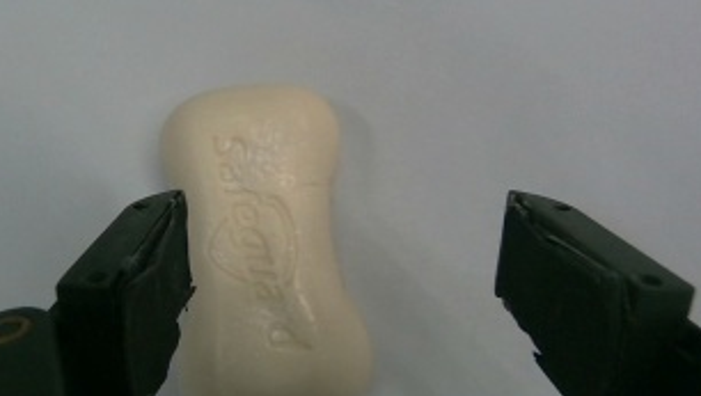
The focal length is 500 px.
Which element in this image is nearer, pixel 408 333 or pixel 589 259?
pixel 589 259

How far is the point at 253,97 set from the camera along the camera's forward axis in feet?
0.436

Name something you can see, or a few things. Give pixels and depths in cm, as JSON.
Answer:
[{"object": "soap", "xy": [271, 255], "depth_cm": 12.2}]

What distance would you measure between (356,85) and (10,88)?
0.375ft

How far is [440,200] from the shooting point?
163mm

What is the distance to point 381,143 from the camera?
0.538ft

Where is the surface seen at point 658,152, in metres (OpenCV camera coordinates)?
(0.101, -0.015, 0.174)

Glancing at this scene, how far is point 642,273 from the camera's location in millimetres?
73

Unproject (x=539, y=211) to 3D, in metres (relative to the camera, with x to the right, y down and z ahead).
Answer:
(0.033, 0.002, 0.092)

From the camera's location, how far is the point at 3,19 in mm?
157

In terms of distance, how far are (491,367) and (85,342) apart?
0.124 meters

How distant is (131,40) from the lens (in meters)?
0.161

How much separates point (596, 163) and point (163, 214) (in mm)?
143

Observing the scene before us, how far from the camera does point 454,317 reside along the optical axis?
15.7cm

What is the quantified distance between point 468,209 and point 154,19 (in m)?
0.122

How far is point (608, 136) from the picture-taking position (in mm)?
173

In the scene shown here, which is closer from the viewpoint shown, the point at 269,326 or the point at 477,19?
the point at 269,326
